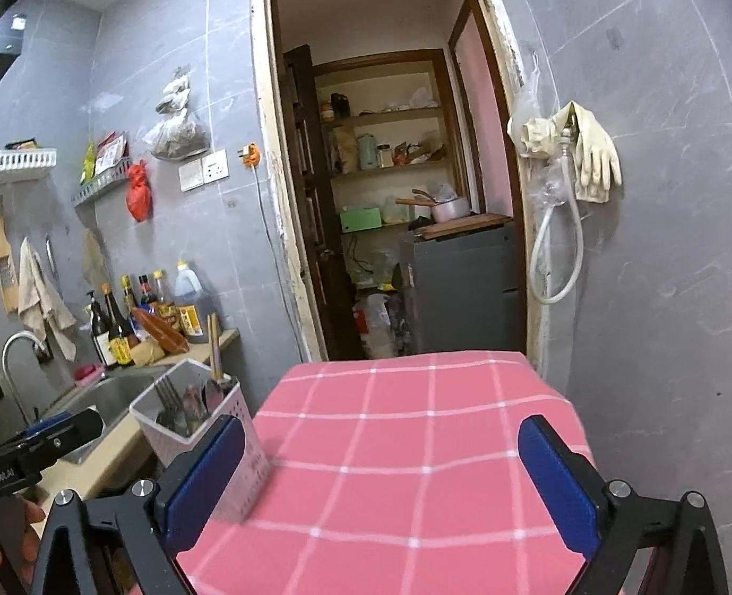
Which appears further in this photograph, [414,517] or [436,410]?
[436,410]

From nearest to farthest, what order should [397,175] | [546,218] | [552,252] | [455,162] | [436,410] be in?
[436,410], [546,218], [552,252], [455,162], [397,175]

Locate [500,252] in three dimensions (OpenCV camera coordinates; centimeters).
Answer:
(54.3, -19.1, 124.4)

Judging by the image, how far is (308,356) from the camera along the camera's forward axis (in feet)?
3.299

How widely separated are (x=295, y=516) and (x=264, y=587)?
0.331 ft

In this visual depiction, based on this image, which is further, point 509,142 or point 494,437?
point 509,142

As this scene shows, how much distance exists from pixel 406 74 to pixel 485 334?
1.822m

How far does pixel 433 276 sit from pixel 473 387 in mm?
840

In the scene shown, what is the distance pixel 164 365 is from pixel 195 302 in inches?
8.04

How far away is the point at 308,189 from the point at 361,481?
1.530m

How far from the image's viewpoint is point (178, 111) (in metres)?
0.731

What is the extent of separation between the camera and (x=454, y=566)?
209 millimetres

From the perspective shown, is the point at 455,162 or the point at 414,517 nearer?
the point at 414,517

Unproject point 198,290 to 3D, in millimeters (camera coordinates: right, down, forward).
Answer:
(-492, -28, 873)

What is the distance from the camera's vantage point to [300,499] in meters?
0.326

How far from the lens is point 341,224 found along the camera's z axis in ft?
6.462

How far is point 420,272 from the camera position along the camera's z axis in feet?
4.174

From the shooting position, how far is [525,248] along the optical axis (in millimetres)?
907

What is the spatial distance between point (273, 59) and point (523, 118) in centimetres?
74.9

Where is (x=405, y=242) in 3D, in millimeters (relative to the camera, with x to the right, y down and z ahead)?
(173, -244, 1433)

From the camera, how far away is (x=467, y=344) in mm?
1357

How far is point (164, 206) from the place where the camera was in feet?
2.881

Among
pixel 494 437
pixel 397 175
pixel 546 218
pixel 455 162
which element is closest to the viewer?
pixel 494 437
